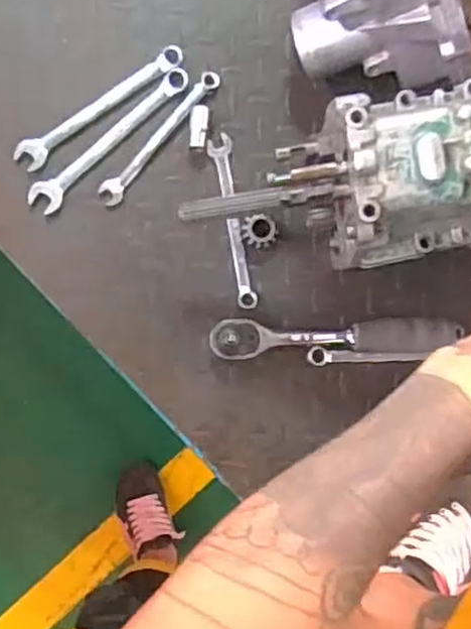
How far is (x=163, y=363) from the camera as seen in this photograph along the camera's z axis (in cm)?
70.0

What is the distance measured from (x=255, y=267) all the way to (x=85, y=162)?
0.650ft

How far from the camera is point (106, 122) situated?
0.71 m

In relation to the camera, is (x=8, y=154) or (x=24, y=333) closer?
(x=8, y=154)

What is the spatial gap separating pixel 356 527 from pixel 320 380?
0.40 meters

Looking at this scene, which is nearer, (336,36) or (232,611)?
(232,611)

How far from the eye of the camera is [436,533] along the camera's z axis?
64.1 cm

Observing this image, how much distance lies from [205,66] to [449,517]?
50.5cm

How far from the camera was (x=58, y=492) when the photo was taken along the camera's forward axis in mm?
1414

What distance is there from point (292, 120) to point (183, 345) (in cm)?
25.6

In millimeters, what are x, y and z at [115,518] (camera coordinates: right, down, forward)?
(-235, 398, 1333)

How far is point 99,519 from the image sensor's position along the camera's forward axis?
1.39 meters

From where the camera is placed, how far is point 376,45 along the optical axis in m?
0.68

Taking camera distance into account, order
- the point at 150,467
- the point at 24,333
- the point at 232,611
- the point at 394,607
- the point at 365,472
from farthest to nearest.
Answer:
the point at 24,333 > the point at 150,467 > the point at 394,607 > the point at 365,472 > the point at 232,611

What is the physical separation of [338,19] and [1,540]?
3.894ft

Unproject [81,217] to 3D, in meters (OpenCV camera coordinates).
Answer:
(-0.154, -0.096, 0.703)

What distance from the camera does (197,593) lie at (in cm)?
29.3

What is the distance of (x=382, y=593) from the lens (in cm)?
58.6

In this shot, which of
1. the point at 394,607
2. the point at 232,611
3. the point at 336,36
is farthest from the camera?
the point at 336,36

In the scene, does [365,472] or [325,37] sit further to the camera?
[325,37]

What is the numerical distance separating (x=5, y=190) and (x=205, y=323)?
0.775 ft

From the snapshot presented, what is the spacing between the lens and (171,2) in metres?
0.74

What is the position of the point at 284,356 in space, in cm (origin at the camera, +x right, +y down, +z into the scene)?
(4.8, 4.3, 70.9)
